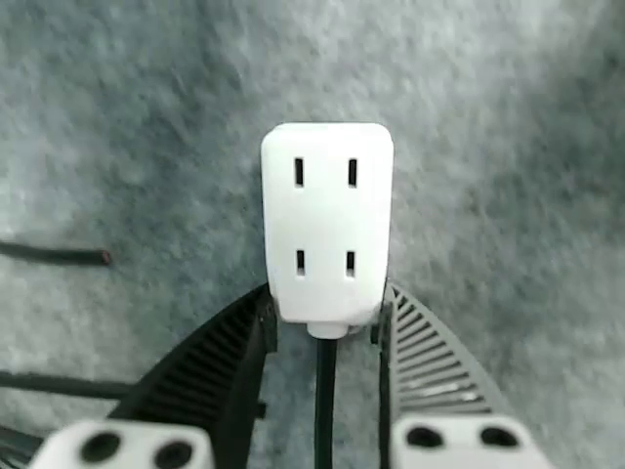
[request] how wide would u say the white outlet socket is
(in mm) Return JSON.
[reply] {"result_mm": 31}
[request] Determine the length of the white outlet socket. (in mm) Return JSON.
[reply] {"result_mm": 56}
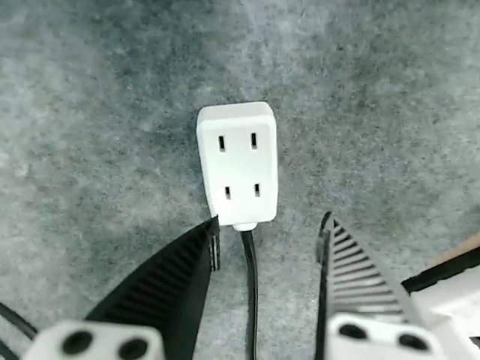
[request] how wide would u say the white outlet block is
(in mm) Return JSON.
[reply] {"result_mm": 30}
[request] Determine the length of the white outlet block. (in mm) Return JSON.
[reply] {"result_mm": 57}
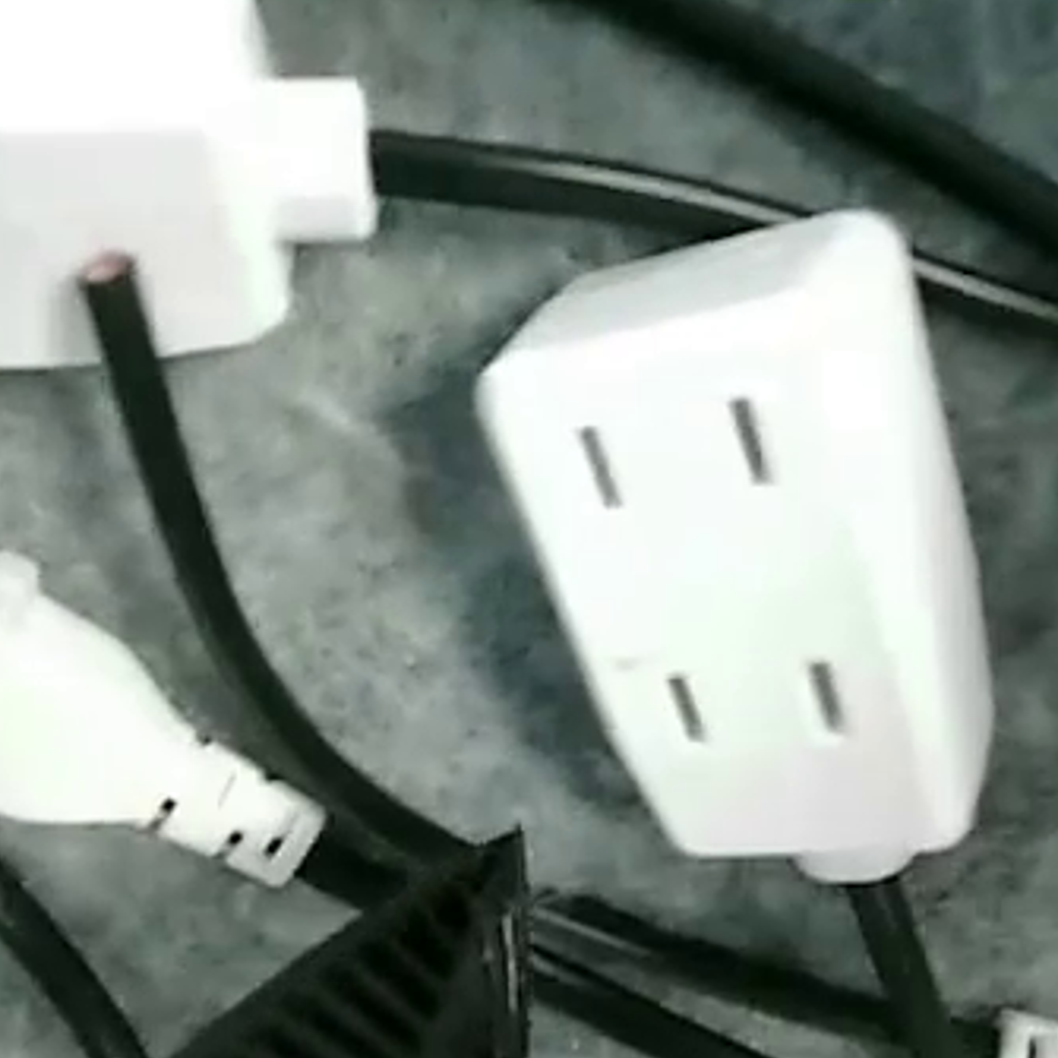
[request] how wide would u say the white outlet socket block is
(in mm) Return JSON.
[reply] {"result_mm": 36}
[request] Determine the length of the white outlet socket block. (in mm) Return JSON.
[reply] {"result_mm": 60}
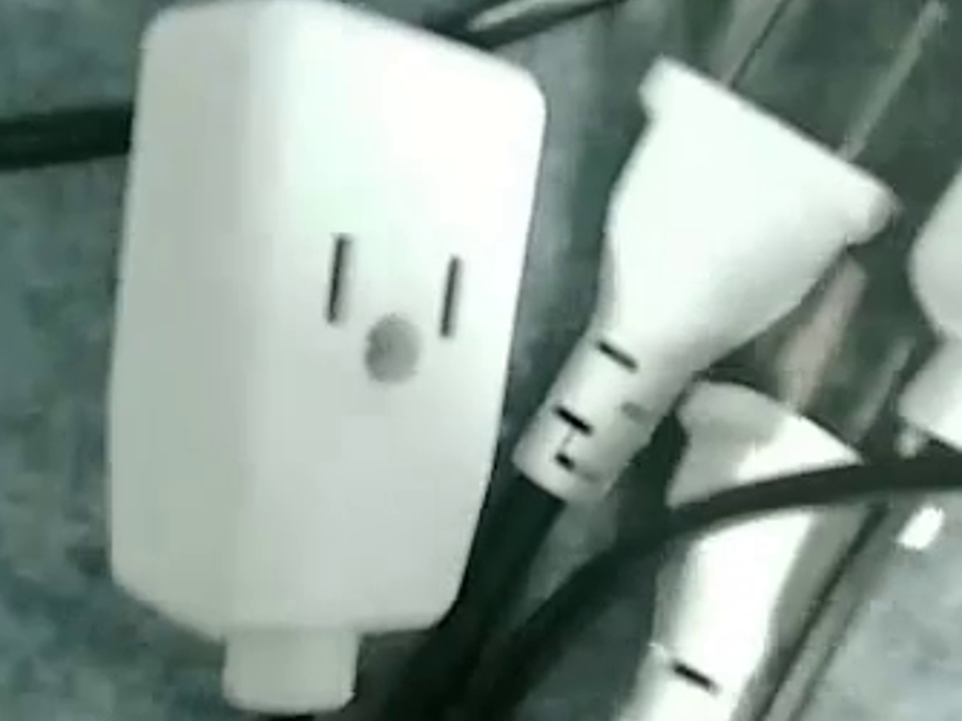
[request] how wide would u say the white socket block is
(in mm) Return JSON.
[reply] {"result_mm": 33}
[request] Determine the length of the white socket block. (in mm) Return JSON.
[reply] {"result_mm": 58}
